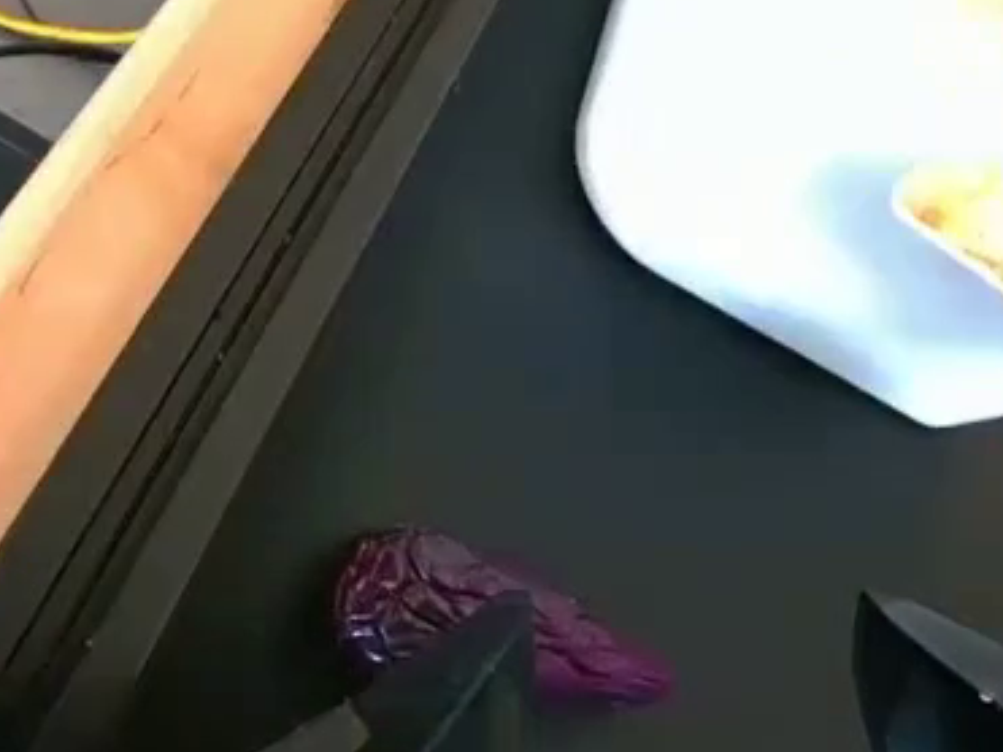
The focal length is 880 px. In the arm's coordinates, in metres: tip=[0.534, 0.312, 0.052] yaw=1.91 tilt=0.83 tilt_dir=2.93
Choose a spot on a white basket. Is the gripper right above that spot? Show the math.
White basket: pixel (828, 250)
Going straight down, the gripper lands at: (564, 661)
Error right in the image ≈ 0.042 m
Error up in the image ≈ 0.077 m
Image right, in the arm's axes = (cos(yaw), sin(yaw)) = (cos(1.91), sin(1.91)) = (-0.333, 0.943)
Image up, in the arm's axes = (-sin(yaw), cos(yaw)) = (-0.943, -0.333)
Move = error right × image right + error up × image up = 0.042 × (-0.333, 0.943) + 0.077 × (-0.943, -0.333) = (-0.087, 0.014) m
Target = tip + move = (0.534, 0.312) + (-0.087, 0.014) = (0.447, 0.326) m
Length of the move = √((-0.087)² + 0.014²) = 0.088 m
Lined up (within 0.02 m)? 0.088 ≥ 0.02, so no
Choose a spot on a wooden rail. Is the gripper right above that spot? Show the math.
Wooden rail: pixel (17, 331)
Going straight down, the gripper lands at: (564, 661)
Error right in the image ≈ -0.081 m
Error up in the image ≈ 0.035 m
Image right, in the arm's axes = (cos(yaw), sin(yaw)) = (cos(1.91), sin(1.91)) = (-0.333, 0.943)
Image up, in the arm's axes = (-sin(yaw), cos(yaw)) = (-0.943, -0.333)
Move = error right × image right + error up × image up = -0.081 × (-0.333, 0.943) + 0.035 × (-0.943, -0.333) = (-0.006, -0.088) m
Target = tip + move = (0.534, 0.312) + (-0.006, -0.088) = (0.528, 0.224) m
Length of the move = √((-0.006)² + (-0.088)²) = 0.088 m
Lined up (within 0.02 m)? 0.088 ≥ 0.02, so no
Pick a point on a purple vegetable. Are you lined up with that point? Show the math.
Purple vegetable: pixel (431, 585)
Going straight down, the gripper lands at: (564, 661)
Error right in the image ≈ -0.024 m
Error up in the image ≈ 0.010 m
Image right, in the arm's axes = (cos(yaw), sin(yaw)) = (cos(1.91), sin(1.91)) = (-0.333, 0.943)
Image up, in the arm's axes = (-sin(yaw), cos(yaw)) = (-0.943, -0.333)
Move = error right × image right + error up × image up = -0.024 × (-0.333, 0.943) + 0.010 × (-0.943, -0.333) = (-0.001, -0.026) m
Target = tip + move = (0.534, 0.312) + (-0.001, -0.026) = (0.533, 0.286) m
Length of the move = √((-0.001)² + (-0.026)²) = 0.026 m
Lined up (within 0.02 m)? 0.026 ≥ 0.02, so no
